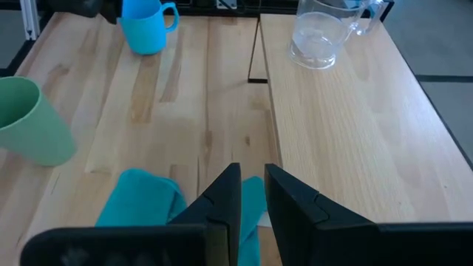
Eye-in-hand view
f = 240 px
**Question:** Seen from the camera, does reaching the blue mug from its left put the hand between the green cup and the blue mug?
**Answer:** yes

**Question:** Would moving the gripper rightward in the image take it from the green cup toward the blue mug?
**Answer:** yes

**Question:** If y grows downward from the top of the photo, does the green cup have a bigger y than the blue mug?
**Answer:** yes

